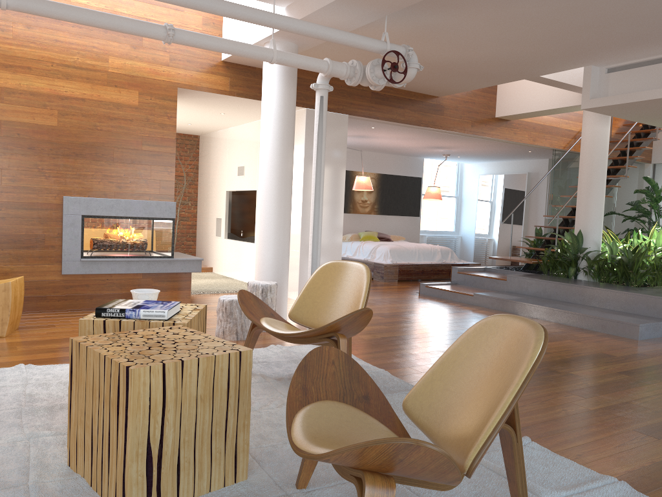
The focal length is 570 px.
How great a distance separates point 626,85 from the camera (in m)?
5.74

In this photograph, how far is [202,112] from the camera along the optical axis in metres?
7.34

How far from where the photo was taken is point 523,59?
5841 mm

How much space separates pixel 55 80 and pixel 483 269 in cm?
605

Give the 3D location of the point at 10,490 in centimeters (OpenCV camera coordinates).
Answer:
(-115, 87, 205)

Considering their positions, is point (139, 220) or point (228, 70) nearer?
point (139, 220)

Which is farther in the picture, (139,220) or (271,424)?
(139,220)

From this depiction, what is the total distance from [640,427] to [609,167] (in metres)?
7.11

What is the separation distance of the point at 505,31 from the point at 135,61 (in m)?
3.50

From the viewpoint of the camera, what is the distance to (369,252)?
998 cm

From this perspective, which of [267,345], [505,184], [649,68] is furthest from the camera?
[505,184]

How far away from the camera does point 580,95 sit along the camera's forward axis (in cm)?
726

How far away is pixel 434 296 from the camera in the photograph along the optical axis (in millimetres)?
7740

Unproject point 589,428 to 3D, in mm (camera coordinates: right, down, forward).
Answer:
(1350, 938, 2997)

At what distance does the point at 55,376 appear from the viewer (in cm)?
344

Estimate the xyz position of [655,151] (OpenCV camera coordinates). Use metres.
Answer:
(6.05, -1.80, 10.70)

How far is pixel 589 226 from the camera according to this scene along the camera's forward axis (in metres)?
7.20

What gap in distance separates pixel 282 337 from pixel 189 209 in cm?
672

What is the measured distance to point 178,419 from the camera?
2.01 metres

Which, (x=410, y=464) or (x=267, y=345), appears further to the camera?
(x=267, y=345)

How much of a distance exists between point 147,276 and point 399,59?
3257 millimetres

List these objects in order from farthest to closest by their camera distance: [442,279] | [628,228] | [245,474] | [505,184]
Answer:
[505,184]
[628,228]
[442,279]
[245,474]

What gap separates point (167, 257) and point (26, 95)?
1.97 metres
